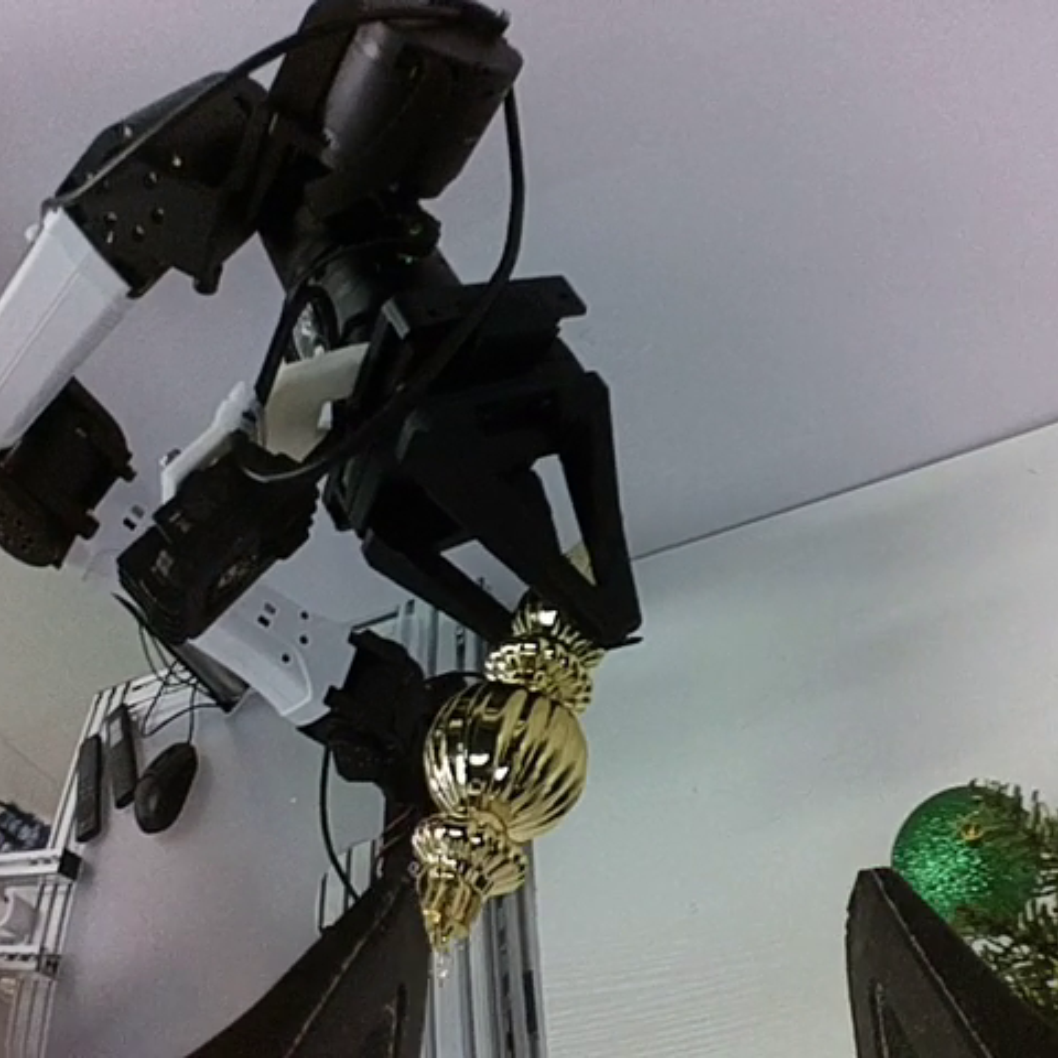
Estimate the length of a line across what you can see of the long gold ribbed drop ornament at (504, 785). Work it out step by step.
Real size ≈ 3.6 cm
Endpoints: (427, 735), (558, 821)
Size in the image = √((558 − 427)² + (821 − 735)²) = 157 px
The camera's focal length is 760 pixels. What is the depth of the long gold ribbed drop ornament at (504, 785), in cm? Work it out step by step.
Depth = focal length × real size / size in the image = 760 × 3.6 / 157 = 17.4 cm
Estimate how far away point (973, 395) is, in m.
0.629
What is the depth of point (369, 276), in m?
0.219
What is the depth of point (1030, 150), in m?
0.482
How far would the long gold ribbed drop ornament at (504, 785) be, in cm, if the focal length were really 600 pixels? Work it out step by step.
Depth = focal length × real size / size in the image = 600 × 3.6 / 157 = 13.8 cm
